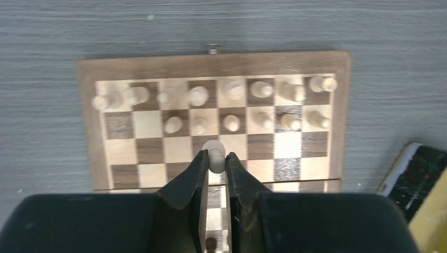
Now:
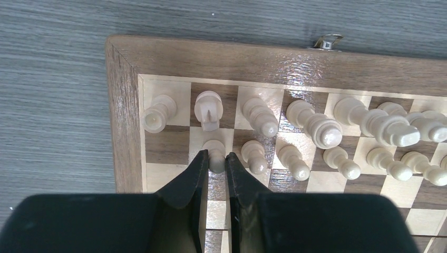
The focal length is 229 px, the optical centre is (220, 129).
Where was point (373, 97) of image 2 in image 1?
[246, 79]
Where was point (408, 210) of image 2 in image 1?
[299, 159]
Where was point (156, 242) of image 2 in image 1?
on the gripper
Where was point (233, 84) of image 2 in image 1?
[154, 81]
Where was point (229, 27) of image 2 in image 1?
[153, 49]
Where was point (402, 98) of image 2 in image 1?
[266, 78]
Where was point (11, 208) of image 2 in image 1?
[19, 191]
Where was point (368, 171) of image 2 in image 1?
[260, 131]
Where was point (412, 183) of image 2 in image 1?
[294, 137]
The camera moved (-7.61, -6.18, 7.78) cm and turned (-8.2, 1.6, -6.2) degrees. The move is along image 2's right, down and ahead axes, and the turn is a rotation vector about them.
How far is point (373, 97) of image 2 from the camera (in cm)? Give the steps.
Same point in image 1: (246, 79)
Lens distortion: small
With the camera's turn undone = (246, 79) rotated by (8.2, -1.6, 6.2) degrees = (248, 47)
Parallax in x = 248 - 373 = -125 px
Pixels from centre = 248 - 220 = 28 px
Depth = (focal length · move right - pixels from centre · move ahead) / parallax = (229 · (-7.61) - 28 · 7.78) / (-125) = (-1742.69 - 217.84) / (-125) = -1960.53 / (-125) = 15.7 cm
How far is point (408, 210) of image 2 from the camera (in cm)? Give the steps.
Same point in image 1: (299, 159)
Lens distortion: small
With the camera's turn undone = (299, 159) rotated by (8.2, -1.6, 6.2) degrees = (289, 134)
Parallax in x = 289 - 408 = -119 px
Pixels from centre = 289 - 220 = 69 px
Depth = (focal length · move right - pixels from centre · move ahead) / parallax = (229 · (-7.61) - 69 · 7.78) / (-119) = (-1742.69 - 536.82) / (-119) = -2279.51 / (-119) = 19.2 cm
